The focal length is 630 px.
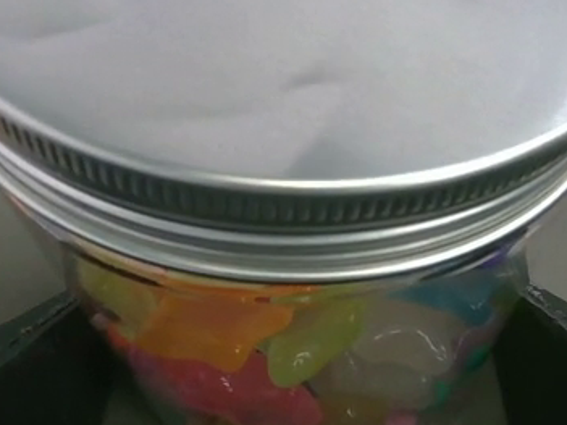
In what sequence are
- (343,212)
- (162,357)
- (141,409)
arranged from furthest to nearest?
1. (141,409)
2. (162,357)
3. (343,212)

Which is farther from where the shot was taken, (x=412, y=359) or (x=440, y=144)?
(x=412, y=359)

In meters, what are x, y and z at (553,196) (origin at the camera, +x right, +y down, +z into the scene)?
(0.026, -0.002, 0.061)

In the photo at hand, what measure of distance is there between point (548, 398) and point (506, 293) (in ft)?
0.09

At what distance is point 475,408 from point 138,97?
11.3 cm

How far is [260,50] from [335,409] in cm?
5.7

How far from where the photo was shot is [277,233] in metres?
0.05

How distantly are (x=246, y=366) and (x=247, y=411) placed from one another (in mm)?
17

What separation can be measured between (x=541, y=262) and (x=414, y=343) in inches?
3.52

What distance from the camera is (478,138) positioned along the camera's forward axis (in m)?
0.05

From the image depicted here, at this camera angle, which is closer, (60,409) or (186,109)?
(186,109)

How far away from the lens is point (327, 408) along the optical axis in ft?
0.30

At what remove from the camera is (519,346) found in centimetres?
12.4

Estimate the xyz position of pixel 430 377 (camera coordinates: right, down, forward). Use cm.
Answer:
(2.2, 2.4, 9.2)

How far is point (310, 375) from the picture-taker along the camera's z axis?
3.18 inches

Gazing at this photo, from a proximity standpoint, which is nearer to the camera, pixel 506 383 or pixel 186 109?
pixel 186 109

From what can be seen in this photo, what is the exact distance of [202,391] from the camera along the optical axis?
0.295 ft

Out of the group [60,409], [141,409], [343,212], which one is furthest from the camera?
[141,409]

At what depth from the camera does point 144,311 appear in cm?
7.2

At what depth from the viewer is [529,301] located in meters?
0.12

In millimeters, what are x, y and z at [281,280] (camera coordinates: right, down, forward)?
(0, 6, 56)

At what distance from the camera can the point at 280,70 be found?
2.12 inches
